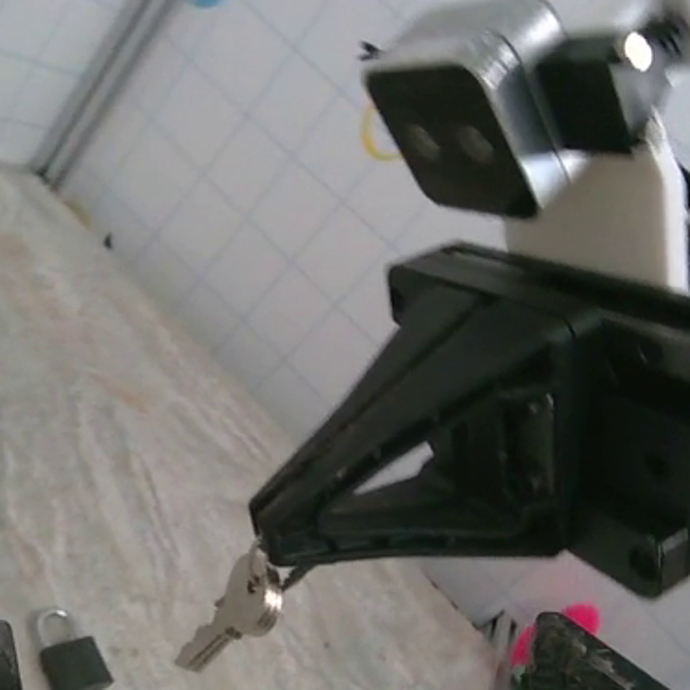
Prompt: If a robot asked for the rightmost of the black padlock and the key at x=241, y=613 picked the black padlock, did it make a mistake?
Response: yes

Prompt: Someone behind the camera has a finger on the black padlock. Should I tell them to slide it left or right to reach the key at x=241, y=613?
Response: right

